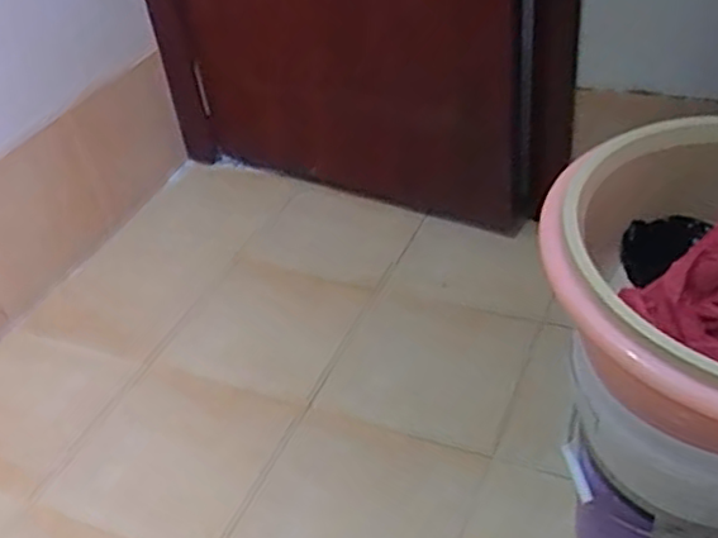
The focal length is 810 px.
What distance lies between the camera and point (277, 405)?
4.209 feet

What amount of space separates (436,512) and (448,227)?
61.9 centimetres

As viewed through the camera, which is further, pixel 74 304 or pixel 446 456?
pixel 74 304

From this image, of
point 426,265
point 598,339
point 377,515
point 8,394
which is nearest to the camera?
point 598,339

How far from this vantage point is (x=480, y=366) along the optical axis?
4.338 feet

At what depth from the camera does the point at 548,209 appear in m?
0.737

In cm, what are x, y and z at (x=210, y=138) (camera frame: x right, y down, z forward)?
(-33.8, -29.7, 186.5)

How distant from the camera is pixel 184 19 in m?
1.684

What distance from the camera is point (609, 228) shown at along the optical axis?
2.878 feet

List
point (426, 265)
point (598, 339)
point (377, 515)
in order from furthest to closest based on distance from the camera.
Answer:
point (426, 265)
point (377, 515)
point (598, 339)

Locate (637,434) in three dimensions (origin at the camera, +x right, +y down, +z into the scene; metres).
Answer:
(0.259, 0.154, 0.745)

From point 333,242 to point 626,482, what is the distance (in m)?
0.956

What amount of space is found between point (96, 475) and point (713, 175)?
37.01 inches

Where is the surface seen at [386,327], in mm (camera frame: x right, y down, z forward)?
(49, 102, 1415)

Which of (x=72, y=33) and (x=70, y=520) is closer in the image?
(x=70, y=520)

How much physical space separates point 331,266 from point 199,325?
28.2 centimetres

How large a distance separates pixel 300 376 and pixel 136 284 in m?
0.428

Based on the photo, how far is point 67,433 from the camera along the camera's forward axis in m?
1.296

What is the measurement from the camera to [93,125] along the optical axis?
1.604m

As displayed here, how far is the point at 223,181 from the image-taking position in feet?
6.134

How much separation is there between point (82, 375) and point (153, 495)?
30.9cm

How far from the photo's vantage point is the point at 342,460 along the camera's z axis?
3.944 feet

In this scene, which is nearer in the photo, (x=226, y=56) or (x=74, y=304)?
(x=74, y=304)
